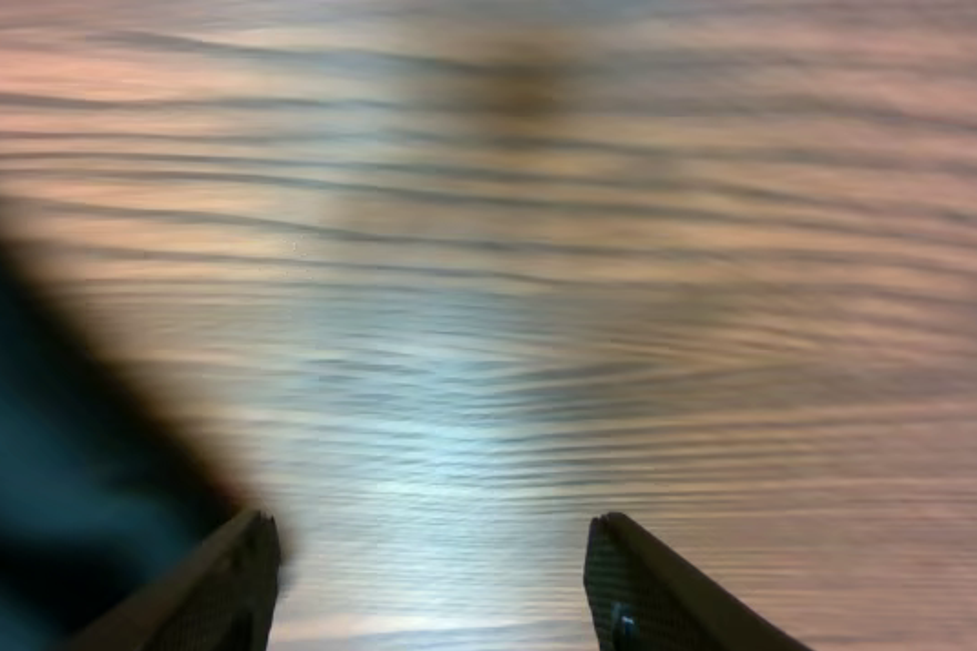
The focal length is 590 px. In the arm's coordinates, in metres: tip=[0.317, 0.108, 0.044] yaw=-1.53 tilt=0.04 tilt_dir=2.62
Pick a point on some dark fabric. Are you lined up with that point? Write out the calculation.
Dark fabric: pixel (41, 502)
Where the gripper would land: (435, 375)
Offset right in the image ≈ -0.103 m
Offset up in the image ≈ -0.036 m
Image right, in the arm's axes = (cos(yaw), sin(yaw)) = (cos(-1.53), sin(-1.53)) = (0.041, -0.999)
Image up, in the arm's axes = (-sin(yaw), cos(yaw)) = (0.999, 0.041)
Move = offset right · image right + offset up · image up = -0.103 · (0.041, -0.999) + (-0.036) · (0.999, 0.041) = (-0.040, 0.101) m
Target = tip + move = (0.317, 0.108) + (-0.040, 0.101) = (0.277, 0.209) m
Length of the move = √((-0.040)² + 0.101²) = 0.109 m
Lined up (within 0.02 m)? 0.109 ≥ 0.02, so no
